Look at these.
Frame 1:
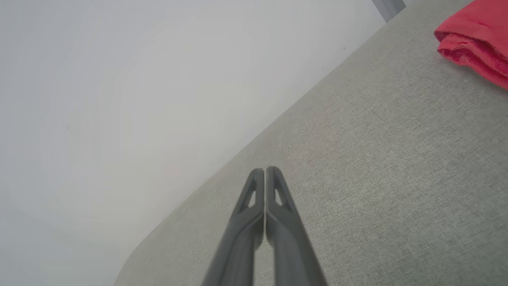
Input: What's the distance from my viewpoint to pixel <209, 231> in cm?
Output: 36.8 centimeters
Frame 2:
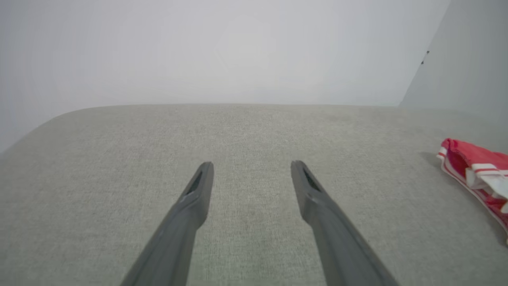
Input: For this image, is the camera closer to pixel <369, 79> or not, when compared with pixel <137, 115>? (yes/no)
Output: no
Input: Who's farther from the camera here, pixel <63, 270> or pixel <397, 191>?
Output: pixel <397, 191>
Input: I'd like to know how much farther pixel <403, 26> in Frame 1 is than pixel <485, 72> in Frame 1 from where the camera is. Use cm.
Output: 14.8 centimeters
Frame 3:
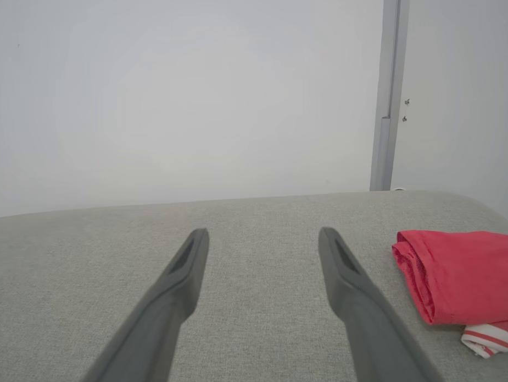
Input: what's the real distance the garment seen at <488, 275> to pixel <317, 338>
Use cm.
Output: 16.2 centimeters
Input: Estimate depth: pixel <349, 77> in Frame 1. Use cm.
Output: 33.4 centimeters
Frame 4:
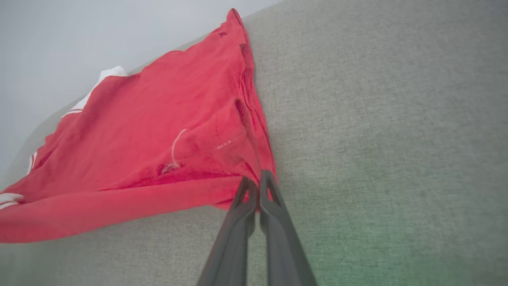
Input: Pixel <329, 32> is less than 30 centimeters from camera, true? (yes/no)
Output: yes
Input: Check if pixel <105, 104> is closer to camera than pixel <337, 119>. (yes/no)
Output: no
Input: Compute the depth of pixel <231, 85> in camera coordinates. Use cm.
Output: 18.8 centimeters
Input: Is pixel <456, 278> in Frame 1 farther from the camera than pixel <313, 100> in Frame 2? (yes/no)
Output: no
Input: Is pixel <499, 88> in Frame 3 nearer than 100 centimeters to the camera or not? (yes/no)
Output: yes
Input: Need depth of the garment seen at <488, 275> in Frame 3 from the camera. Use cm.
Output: 23.2 centimeters
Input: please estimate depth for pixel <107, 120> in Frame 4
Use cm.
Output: 28.1 centimeters
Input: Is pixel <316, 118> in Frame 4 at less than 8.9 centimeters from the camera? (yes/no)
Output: no
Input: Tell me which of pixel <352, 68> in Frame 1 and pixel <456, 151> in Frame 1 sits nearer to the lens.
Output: pixel <456, 151> in Frame 1
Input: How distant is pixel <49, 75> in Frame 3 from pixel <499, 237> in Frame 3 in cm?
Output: 84.5 centimeters
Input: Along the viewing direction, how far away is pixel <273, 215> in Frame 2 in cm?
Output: 18.0 centimeters
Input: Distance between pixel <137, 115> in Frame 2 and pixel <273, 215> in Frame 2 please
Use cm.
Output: 27.2 centimeters
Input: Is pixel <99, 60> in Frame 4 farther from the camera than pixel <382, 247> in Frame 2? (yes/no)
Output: yes
